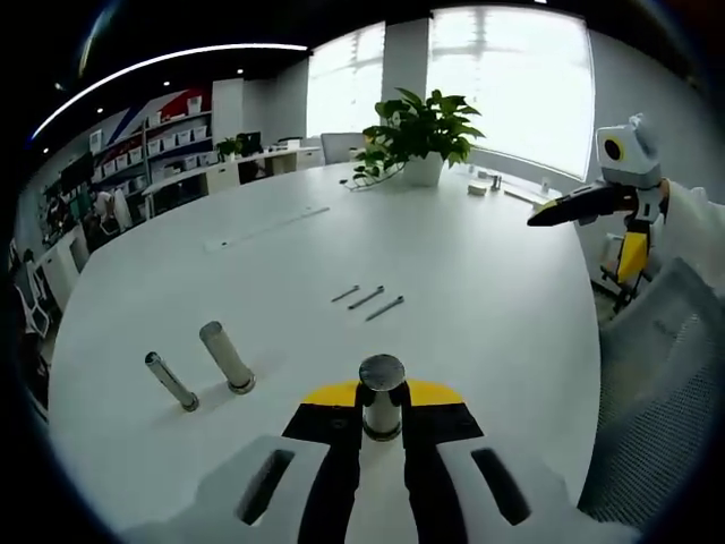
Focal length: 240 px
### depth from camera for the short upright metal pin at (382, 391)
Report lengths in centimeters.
The camera is 9.3 cm from the short upright metal pin at (382, 391).

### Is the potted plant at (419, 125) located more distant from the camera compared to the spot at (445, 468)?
yes

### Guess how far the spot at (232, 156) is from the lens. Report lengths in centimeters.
The spot at (232, 156) sits about 242.6 cm away.

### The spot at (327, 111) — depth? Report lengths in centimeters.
Estimated at 306.5 cm.

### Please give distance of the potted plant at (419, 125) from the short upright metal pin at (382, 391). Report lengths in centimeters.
roughly 79.0 cm

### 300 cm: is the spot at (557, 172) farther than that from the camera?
no

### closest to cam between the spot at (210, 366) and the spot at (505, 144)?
The spot at (210, 366), I think.

